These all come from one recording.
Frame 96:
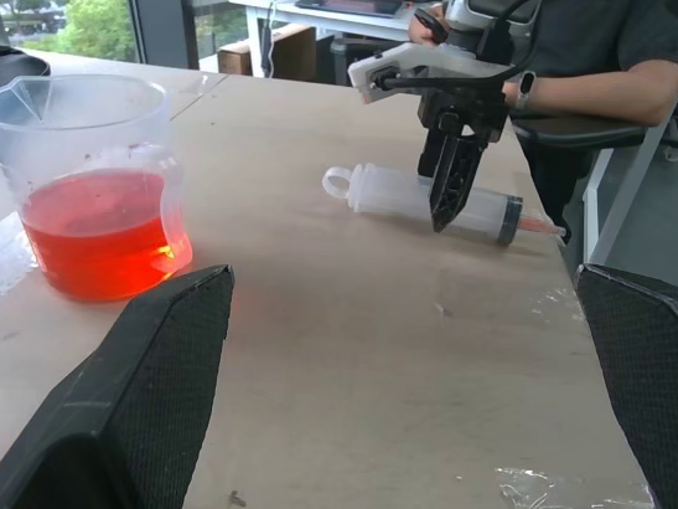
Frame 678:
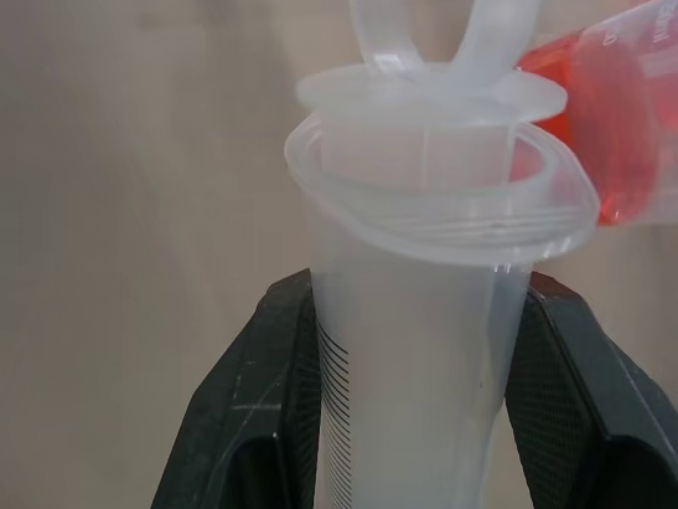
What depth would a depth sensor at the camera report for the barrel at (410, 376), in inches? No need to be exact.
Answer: 3 inches
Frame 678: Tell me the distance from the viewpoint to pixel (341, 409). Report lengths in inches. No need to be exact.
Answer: 3 inches
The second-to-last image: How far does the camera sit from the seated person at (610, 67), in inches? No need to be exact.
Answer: 35 inches
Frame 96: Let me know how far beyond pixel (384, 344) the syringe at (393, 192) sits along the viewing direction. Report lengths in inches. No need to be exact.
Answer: 4 inches
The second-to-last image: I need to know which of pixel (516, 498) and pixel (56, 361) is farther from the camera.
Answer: Pixel (56, 361)
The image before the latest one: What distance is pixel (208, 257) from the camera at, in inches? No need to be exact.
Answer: 13 inches
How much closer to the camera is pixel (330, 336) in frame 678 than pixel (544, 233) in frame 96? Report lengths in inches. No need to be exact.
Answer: 11 inches
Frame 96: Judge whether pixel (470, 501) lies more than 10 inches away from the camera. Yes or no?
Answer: No
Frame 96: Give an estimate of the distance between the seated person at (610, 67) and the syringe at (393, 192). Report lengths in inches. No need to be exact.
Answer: 30 inches
